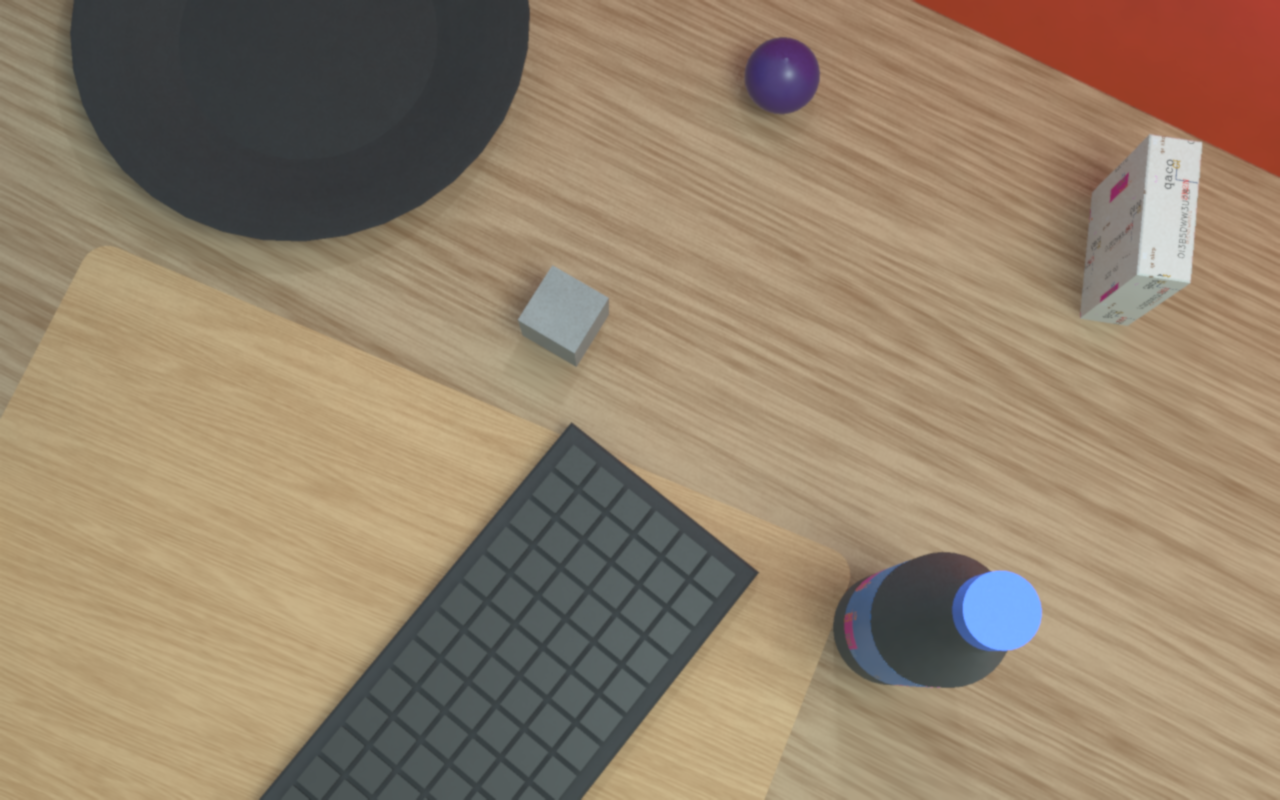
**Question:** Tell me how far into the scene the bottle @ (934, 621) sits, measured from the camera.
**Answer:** Roughly 58.3 cm.

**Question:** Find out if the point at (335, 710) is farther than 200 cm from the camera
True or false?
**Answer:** false

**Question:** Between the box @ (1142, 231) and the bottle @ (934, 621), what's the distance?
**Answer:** approx 25.6 cm

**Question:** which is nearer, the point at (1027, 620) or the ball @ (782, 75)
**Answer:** Closer: the point at (1027, 620)

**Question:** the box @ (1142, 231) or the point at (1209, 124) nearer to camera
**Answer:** The box @ (1142, 231), I think.

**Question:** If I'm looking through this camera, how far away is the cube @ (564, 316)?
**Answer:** The cube @ (564, 316) sits about 75.8 cm away.

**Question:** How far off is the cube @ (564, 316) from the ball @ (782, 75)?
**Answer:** They're about 18.1 cm apart.

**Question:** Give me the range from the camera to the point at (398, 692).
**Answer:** Approximately 73.7 cm.

